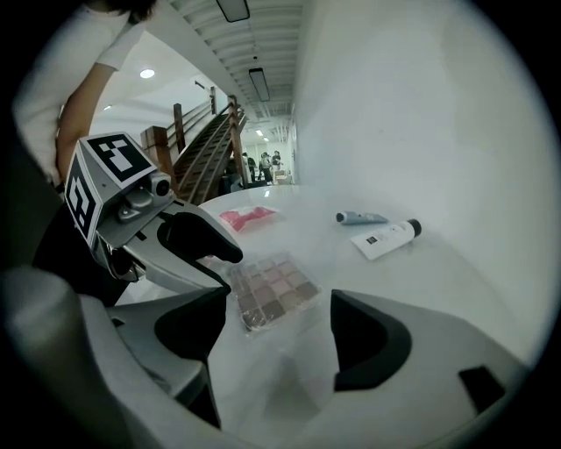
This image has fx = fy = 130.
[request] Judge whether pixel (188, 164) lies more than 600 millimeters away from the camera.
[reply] yes
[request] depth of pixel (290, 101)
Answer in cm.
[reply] ~231.5 centimeters
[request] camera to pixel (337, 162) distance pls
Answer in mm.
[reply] ~627 millimeters
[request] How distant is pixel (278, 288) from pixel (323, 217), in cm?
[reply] ~18.5 centimeters
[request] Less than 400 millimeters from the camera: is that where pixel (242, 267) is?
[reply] yes
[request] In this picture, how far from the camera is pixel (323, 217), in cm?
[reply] ~26.7 centimeters
